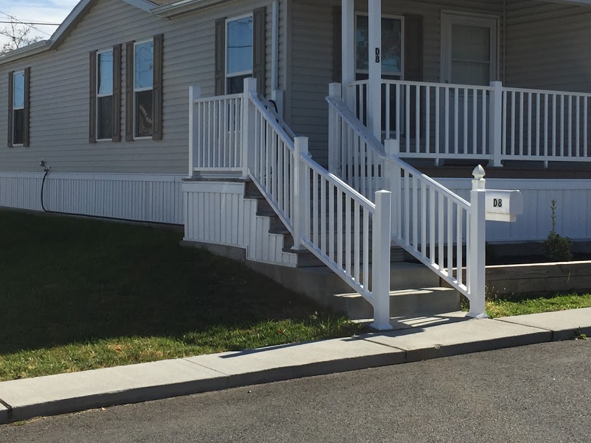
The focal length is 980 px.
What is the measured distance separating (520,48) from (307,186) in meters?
6.24

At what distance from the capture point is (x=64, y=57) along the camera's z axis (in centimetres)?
1897

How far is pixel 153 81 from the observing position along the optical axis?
16067mm

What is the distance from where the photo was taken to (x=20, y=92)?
69.0 ft

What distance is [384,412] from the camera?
662 cm

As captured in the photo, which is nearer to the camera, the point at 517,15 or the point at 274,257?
the point at 274,257

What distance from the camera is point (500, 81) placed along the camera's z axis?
14220mm

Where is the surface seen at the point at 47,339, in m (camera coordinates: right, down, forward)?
(-2.18, 1.04, 8.74)

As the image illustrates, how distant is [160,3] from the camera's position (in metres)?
15.8

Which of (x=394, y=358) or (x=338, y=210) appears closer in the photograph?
(x=394, y=358)

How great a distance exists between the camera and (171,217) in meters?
15.3

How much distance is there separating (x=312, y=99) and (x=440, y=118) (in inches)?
71.3

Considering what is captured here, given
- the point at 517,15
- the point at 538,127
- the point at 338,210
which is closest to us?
the point at 338,210

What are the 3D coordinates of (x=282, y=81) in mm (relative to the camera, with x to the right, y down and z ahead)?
(-173, -1871, 13001)

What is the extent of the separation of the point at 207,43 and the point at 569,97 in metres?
5.41

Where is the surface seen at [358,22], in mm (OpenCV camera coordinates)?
(887, -2783, 13548)

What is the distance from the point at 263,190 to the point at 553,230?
13.9ft

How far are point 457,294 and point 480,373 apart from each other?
2.56 metres

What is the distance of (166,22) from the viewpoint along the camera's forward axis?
51.7 feet

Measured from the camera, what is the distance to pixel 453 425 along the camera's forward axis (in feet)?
20.5

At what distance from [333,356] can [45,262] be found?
532 cm

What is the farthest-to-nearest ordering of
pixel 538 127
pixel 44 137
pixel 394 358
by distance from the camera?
pixel 44 137 → pixel 538 127 → pixel 394 358
